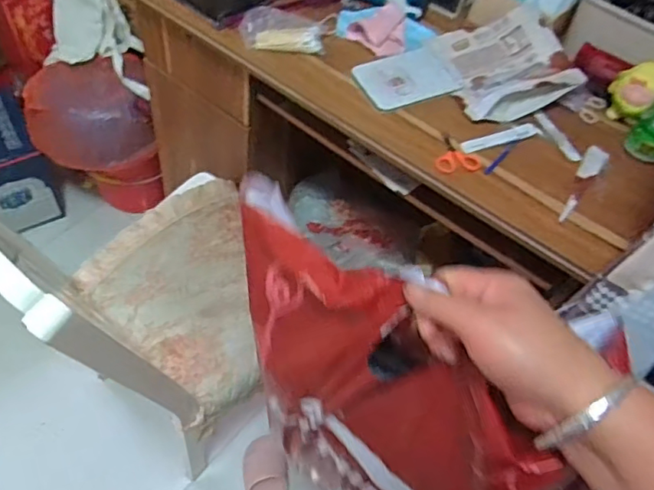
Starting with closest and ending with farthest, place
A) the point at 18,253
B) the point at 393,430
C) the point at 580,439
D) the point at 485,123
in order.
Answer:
the point at 580,439 < the point at 393,430 < the point at 18,253 < the point at 485,123

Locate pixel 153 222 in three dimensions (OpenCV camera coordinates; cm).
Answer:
(-35.7, -4.5, 110.2)

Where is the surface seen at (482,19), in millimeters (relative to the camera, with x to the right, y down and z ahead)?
(257, -378, 1023)

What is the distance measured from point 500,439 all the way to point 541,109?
68.8 centimetres

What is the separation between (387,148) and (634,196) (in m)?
0.349

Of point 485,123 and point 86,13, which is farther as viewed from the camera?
point 86,13

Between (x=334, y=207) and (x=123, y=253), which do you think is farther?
(x=334, y=207)

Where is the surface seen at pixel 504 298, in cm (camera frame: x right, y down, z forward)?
(10.5, 3.4, 34.1)

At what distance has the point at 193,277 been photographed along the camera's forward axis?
40.79 inches

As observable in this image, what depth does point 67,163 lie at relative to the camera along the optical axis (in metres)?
1.329

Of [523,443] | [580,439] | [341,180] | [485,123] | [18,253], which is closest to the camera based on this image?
[580,439]

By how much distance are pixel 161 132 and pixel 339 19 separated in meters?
0.507

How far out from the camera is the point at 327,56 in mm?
956

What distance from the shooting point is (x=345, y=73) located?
934 mm

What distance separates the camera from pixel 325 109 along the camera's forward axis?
89.2 cm

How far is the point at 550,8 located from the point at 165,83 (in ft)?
2.355

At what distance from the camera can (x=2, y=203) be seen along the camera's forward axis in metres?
1.376

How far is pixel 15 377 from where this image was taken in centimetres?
129.5

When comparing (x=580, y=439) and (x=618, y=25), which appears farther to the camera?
(x=618, y=25)

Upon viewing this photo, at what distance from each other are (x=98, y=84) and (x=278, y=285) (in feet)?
3.418

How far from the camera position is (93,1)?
51.63 inches

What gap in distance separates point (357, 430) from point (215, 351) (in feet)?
1.718

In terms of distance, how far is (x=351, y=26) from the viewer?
96.5cm
